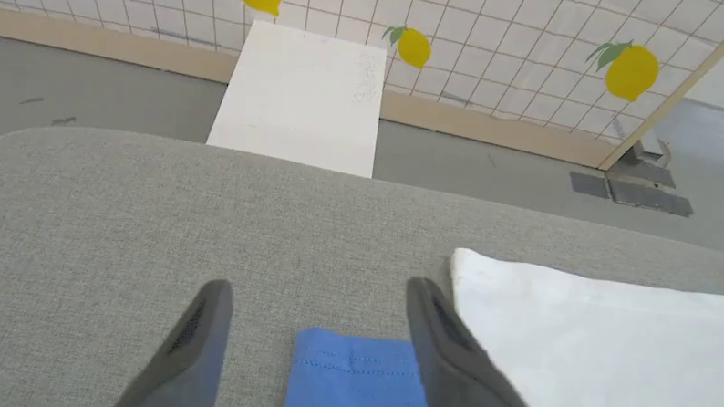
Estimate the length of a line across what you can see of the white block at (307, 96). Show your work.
Physical size ≈ 22.3 cm
Opposite edges: (229, 80), (379, 112)
Apparent size = √((379 − 229)² + (112 − 80)²) = 153 px
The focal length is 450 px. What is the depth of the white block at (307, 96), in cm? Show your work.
Distance = focal length × physical size / apparent size = 450 × 22.3 / 153 = 65.6 cm
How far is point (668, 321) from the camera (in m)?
0.276
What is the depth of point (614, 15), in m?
0.614
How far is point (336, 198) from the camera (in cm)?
31.0
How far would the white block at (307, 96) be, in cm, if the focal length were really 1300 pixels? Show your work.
Distance = focal length × physical size / apparent size = 1300 × 22.3 / 153 = 189.5 cm
